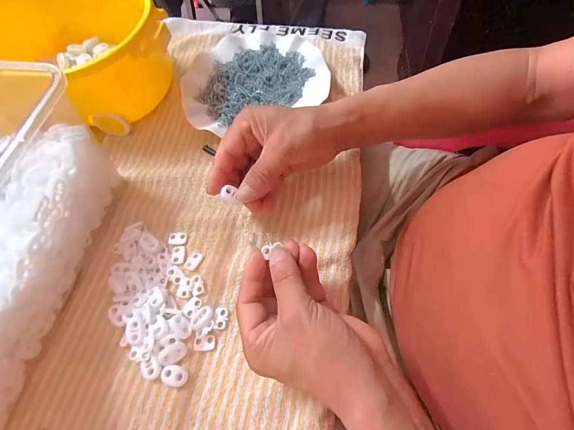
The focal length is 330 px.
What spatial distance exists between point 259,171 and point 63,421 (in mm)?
257

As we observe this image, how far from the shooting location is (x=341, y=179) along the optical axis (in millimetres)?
368

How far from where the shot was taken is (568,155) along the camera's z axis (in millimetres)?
228

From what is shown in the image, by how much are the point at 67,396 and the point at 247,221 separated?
20.7 cm

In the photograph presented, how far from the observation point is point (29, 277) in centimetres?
28.2

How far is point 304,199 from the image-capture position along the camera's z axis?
1.195ft

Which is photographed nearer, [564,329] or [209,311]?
[564,329]

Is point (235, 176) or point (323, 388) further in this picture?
point (235, 176)

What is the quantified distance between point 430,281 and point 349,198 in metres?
0.125

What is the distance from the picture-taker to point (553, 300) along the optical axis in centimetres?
20.1

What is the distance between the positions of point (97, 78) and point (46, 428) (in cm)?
31.2

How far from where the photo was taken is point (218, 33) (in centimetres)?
49.2

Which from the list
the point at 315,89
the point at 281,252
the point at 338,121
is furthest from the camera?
the point at 315,89

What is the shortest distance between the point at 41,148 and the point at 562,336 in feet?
1.395

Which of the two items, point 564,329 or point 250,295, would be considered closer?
point 564,329

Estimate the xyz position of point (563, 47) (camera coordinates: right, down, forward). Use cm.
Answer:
(27.1, -16.4, 28.8)

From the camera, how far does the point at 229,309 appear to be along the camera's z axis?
0.320 m

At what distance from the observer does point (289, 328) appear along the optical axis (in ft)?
0.765

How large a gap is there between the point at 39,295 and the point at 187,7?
1116 mm

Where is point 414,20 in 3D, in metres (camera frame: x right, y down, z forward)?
(0.447, -0.681, 1.070)

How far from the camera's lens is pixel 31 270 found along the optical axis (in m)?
0.284

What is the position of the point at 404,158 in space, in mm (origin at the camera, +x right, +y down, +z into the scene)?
(144, -70, 389)

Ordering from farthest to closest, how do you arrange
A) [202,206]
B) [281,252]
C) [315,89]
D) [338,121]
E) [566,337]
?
1. [315,89]
2. [202,206]
3. [338,121]
4. [281,252]
5. [566,337]
